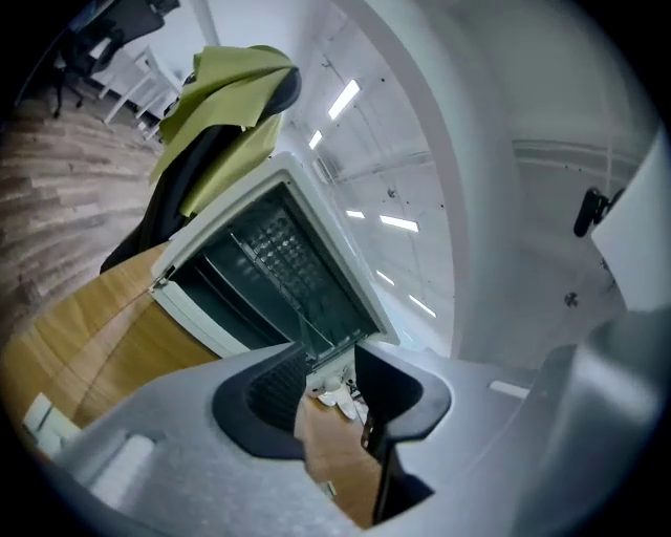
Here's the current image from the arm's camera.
sensor-to-surface at [457, 196] distance	105.9 cm.
camera depth of the surface at [352, 121]	277.8 cm.
the surface at [421, 199] depth estimate	291.0 cm.
direct distance the surface at [375, 303]–the surface at [457, 196]	140.7 cm.
the surface at [466, 216] depth from viewpoint	110.1 cm.
less depth (the surface at [375, 303] vs the surface at [450, 170])	The surface at [375, 303].
